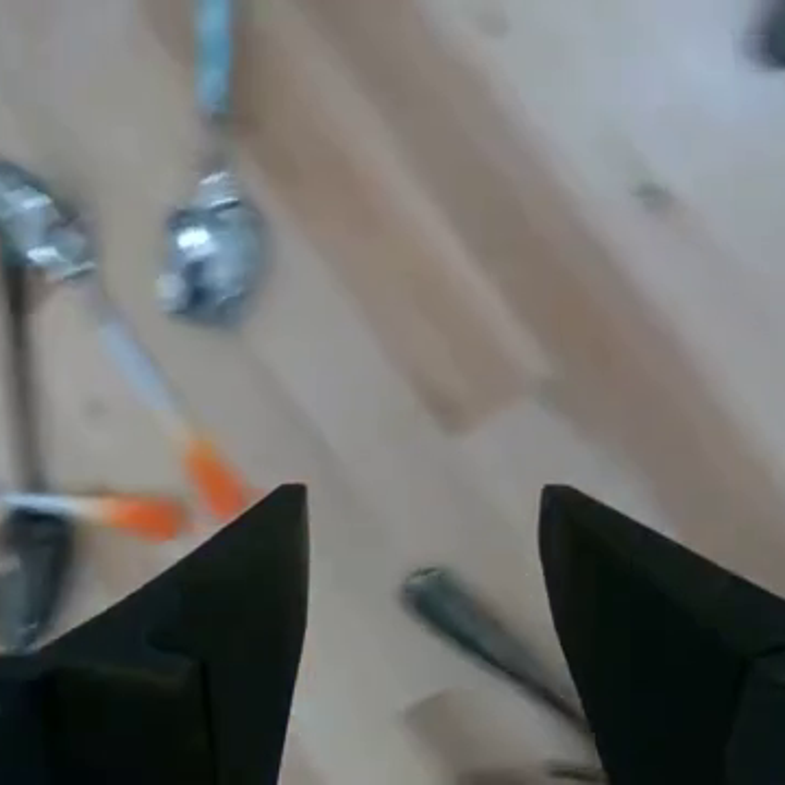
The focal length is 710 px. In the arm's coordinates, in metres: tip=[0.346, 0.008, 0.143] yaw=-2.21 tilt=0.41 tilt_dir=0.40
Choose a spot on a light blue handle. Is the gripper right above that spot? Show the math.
Light blue handle: at (208, 68)
Where the gripper would land: (538, 391)
Offset right in the picture ≈ -0.121 m
Offset up in the picture ≈ 0.114 m
Picture right, in the arm's axes = (cos(yaw), sin(yaw)) = (cos(-2.21), sin(-2.21)) = (-0.597, -0.803)
Picture up, in the arm's axes = (-sin(yaw), cos(yaw)) = (0.803, -0.597)
Move = offset right * picture right + offset up * picture up = -0.121 * (-0.597, -0.803) + 0.114 * (0.803, -0.597) = (0.164, 0.029) m
New position = tip + move = (0.346, 0.008) + (0.164, 0.029) = (0.510, 0.037) m
Length of the move = sqrt(0.164^2 + 0.029^2) = 0.167 m
Lined up (within 0.02 m)? 0.167 >= 0.02, so no
